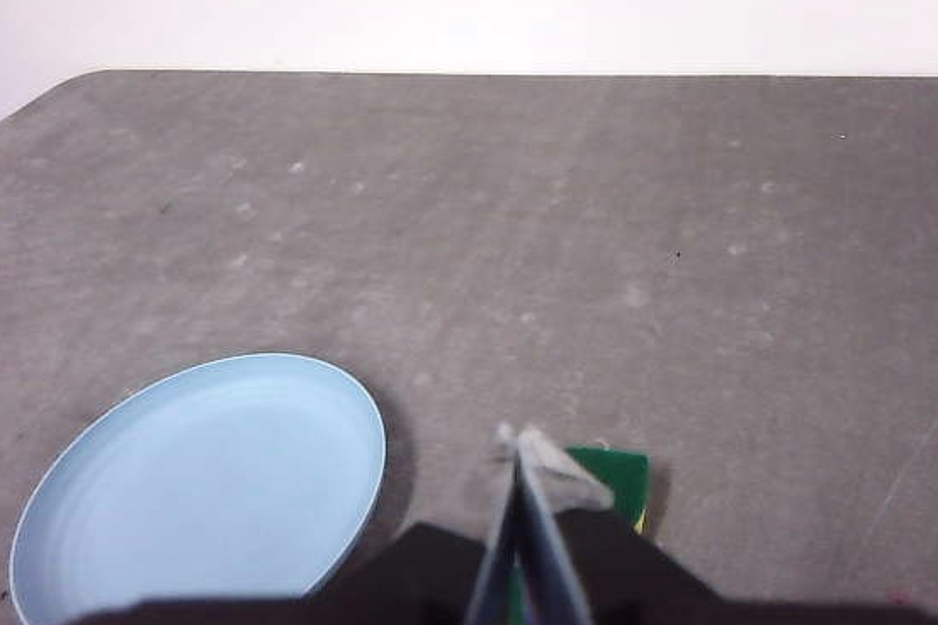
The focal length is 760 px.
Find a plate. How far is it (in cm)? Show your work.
Location: (226, 483)
Endpoints: (19, 522), (384, 454)
Span in pixels = √((384 − 19)² + (522 − 454)²) = 371 px
True span ≈ 20.0 cm
Distance from the camera = focal length × true span ÷ span in pixels = 760 × 20.0 ÷ 371 = 41.0 cm
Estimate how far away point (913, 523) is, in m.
0.376
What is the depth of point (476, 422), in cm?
46.0
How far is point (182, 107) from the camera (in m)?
0.855
